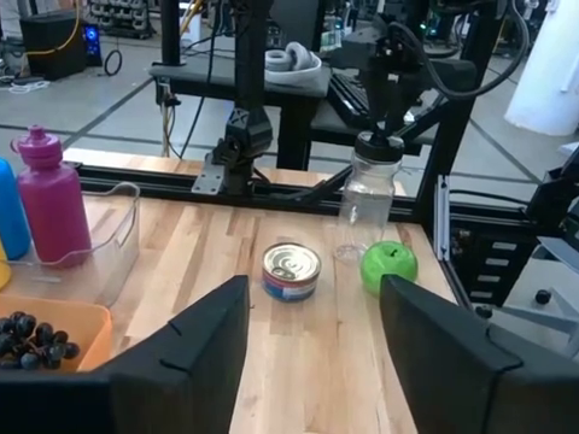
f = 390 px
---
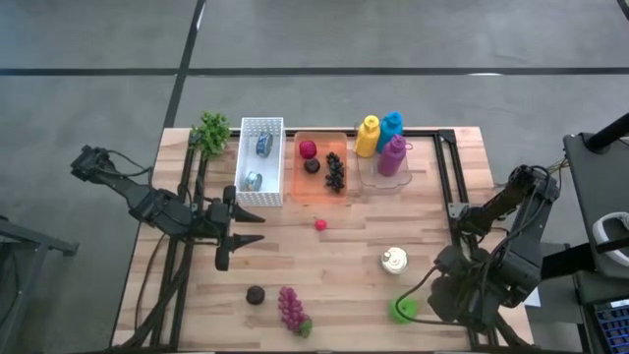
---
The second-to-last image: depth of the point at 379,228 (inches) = 24.2
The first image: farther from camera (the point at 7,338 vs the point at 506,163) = point at 506,163
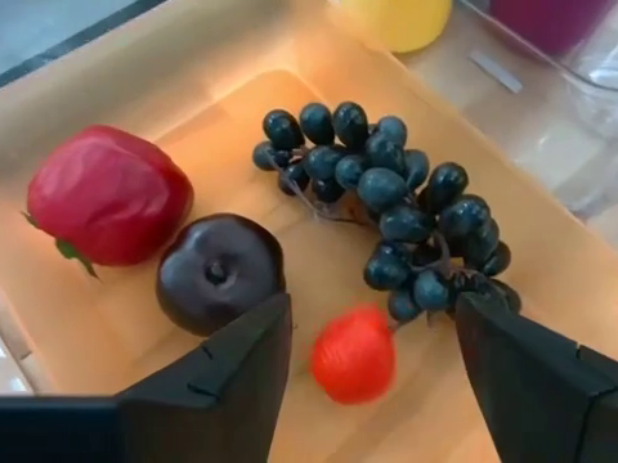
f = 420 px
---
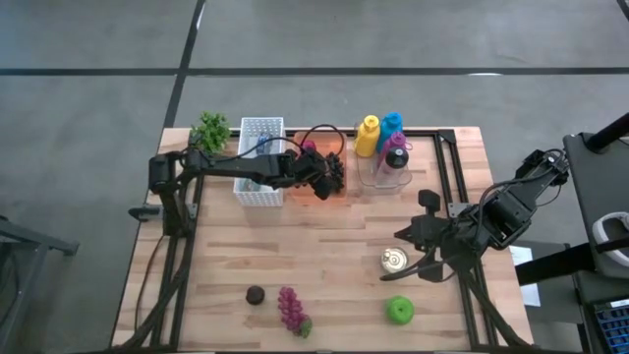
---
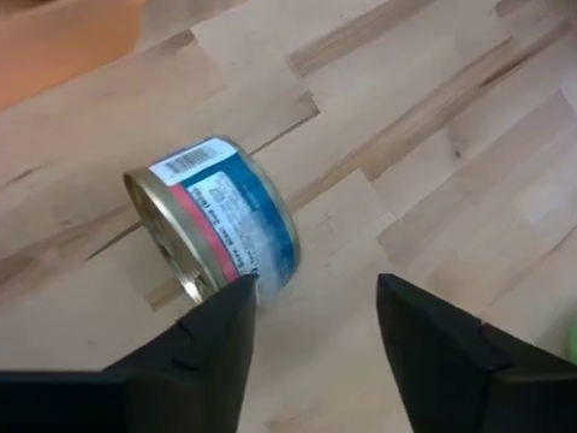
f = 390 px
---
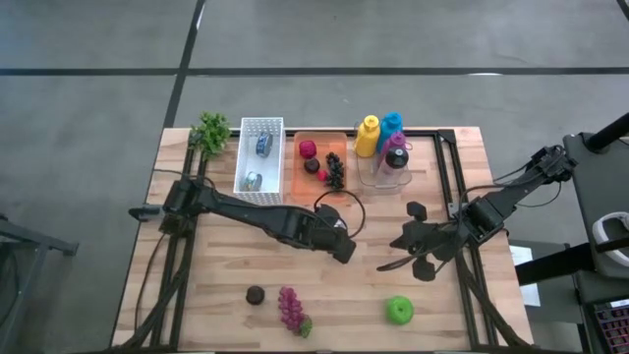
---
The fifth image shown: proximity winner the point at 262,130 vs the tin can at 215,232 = tin can at 215,232
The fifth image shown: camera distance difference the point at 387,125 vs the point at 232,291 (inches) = 7.1
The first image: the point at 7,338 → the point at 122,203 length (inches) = 14.2
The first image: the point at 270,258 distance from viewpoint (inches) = 21.9
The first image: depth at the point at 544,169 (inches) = 137.1
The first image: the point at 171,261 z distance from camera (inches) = 23.4
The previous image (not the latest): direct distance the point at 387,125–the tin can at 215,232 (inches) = 6.8
